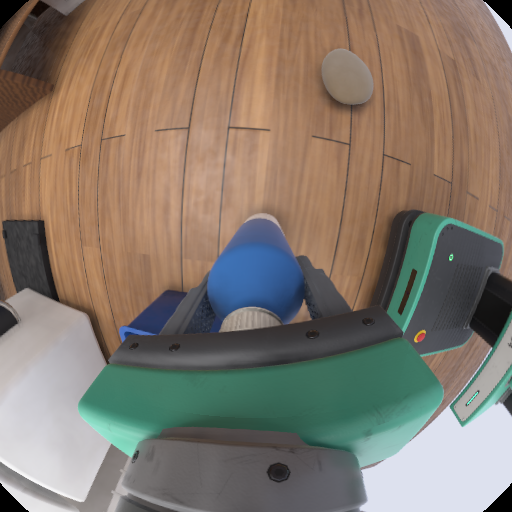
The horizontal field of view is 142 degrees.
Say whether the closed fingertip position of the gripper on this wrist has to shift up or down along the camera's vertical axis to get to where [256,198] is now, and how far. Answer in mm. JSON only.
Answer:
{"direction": "up", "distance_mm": 194}

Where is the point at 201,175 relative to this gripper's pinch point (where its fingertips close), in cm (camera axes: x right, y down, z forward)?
(-17.4, -27.0, 41.4)

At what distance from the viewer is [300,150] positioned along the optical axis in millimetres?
566

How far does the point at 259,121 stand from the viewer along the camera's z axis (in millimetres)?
542

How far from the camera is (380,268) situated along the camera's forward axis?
66.9 centimetres

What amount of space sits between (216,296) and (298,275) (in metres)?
0.05

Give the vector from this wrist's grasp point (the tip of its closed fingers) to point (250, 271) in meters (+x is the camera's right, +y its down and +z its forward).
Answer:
(-0.005, -0.008, -0.070)

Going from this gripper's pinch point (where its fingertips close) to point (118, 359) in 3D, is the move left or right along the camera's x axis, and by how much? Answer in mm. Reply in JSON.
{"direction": "left", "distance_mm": 57}

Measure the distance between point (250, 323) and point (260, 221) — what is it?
6.83 inches

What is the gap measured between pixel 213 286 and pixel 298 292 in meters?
0.05

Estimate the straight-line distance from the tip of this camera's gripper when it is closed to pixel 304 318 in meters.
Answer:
0.62

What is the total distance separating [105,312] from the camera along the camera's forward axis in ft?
2.57

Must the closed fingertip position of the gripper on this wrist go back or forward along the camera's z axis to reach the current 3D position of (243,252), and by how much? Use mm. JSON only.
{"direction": "back", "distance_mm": 59}

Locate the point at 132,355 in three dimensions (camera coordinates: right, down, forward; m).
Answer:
(-0.048, 0.039, 0.064)

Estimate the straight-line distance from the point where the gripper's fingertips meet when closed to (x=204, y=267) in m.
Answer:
0.54

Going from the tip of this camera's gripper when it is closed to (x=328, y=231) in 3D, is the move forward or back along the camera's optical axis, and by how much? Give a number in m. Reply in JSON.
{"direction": "forward", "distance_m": 0.453}

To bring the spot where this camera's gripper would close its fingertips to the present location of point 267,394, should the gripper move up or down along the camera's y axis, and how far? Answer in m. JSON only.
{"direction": "down", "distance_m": 0.018}

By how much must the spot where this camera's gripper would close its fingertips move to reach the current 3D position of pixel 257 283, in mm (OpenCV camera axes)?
(-1, -2, -75)

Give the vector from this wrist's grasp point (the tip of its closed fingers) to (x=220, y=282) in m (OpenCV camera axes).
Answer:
(-0.023, -0.001, -0.064)

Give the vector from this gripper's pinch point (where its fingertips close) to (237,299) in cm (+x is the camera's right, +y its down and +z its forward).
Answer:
(-1.2, 0.6, -7.9)
